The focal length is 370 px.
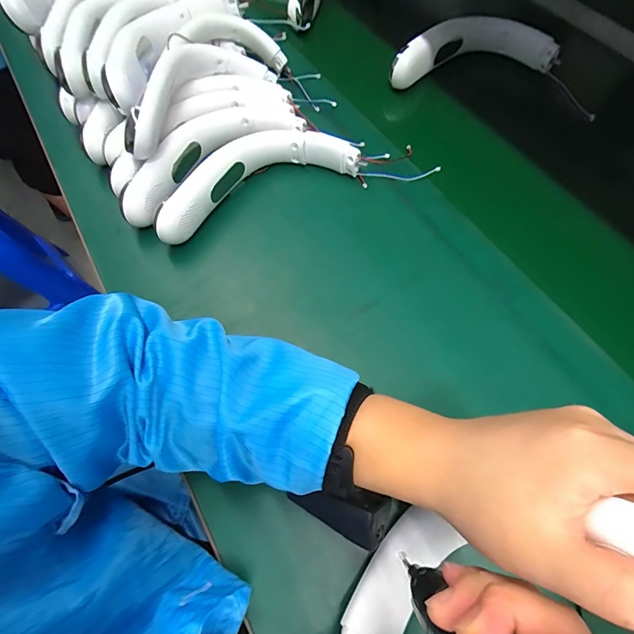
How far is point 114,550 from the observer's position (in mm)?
230

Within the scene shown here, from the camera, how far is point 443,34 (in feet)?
1.689

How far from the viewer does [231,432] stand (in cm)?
21.9

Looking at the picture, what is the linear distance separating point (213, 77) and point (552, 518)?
0.564 metres

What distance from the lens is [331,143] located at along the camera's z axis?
431 mm

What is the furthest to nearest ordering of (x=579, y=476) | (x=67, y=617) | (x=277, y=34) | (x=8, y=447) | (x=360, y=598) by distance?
(x=277, y=34) > (x=360, y=598) > (x=8, y=447) > (x=67, y=617) > (x=579, y=476)

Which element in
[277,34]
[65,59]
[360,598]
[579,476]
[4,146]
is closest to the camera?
[579,476]

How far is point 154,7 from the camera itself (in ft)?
1.573

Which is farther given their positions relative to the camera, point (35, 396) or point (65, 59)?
point (65, 59)

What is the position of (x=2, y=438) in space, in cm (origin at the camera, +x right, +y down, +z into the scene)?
(-16.3, 6.3, 19.1)

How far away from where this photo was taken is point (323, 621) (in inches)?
10.78

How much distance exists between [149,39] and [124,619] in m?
0.598

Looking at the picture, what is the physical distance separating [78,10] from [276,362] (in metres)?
0.505

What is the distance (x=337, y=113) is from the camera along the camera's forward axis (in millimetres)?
502

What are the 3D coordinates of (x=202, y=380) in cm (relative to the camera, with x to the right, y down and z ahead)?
(-7.6, 4.1, 24.3)

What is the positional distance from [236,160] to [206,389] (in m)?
0.285

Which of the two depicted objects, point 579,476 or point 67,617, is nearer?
point 579,476

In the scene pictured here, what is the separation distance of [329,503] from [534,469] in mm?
137

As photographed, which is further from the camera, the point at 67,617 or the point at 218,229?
the point at 218,229

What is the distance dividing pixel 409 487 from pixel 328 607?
15.8 cm

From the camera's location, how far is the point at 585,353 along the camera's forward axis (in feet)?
1.082

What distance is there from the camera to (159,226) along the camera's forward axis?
0.381 m

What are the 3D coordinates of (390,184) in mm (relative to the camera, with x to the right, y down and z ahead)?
(89, -161, 448)
